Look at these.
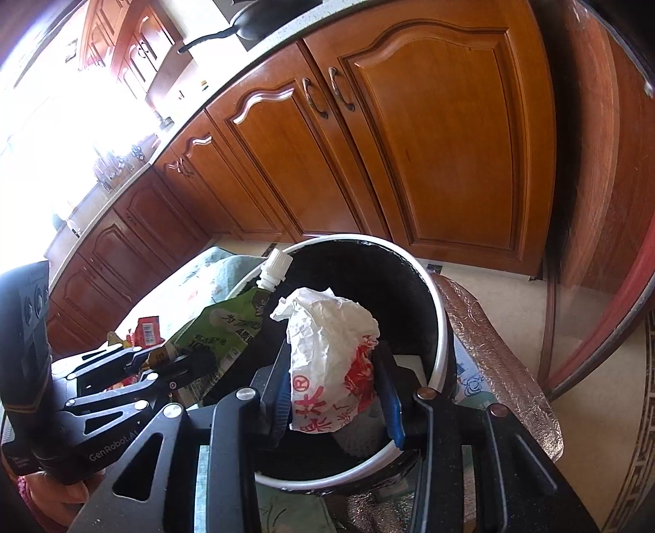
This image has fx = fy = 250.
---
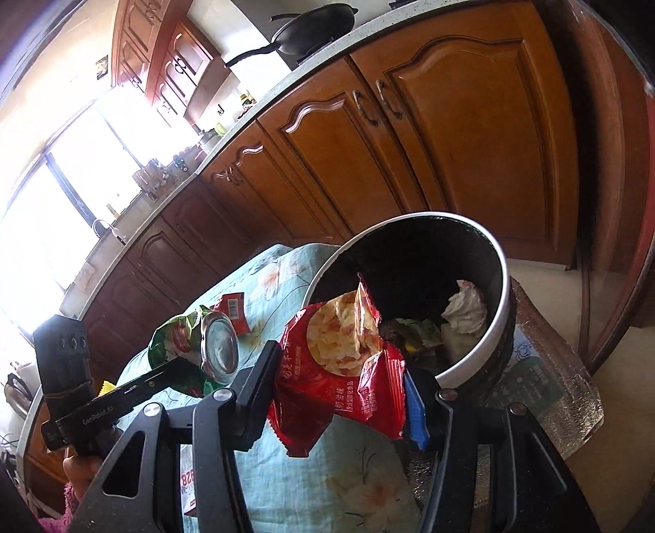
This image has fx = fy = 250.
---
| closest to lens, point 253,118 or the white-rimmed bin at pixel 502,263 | the white-rimmed bin at pixel 502,263 |
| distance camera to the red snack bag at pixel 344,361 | 10.8 cm |
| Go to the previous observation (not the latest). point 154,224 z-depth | 125.7 cm |
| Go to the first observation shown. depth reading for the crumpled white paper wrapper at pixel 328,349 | 9.3 cm |
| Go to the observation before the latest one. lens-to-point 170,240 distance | 135.8 cm |
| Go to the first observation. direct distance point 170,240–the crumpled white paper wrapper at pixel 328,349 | 165.8 cm |
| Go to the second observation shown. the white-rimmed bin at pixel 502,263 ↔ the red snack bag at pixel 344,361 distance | 14.6 cm |
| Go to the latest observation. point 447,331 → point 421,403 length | 22.9 cm |
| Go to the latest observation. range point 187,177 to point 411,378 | 211.3 cm |
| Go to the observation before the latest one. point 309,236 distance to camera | 97.0 cm |
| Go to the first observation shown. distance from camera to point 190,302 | 30.9 cm |
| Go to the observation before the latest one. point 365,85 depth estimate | 40.1 cm |
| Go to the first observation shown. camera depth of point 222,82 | 48.8 cm |
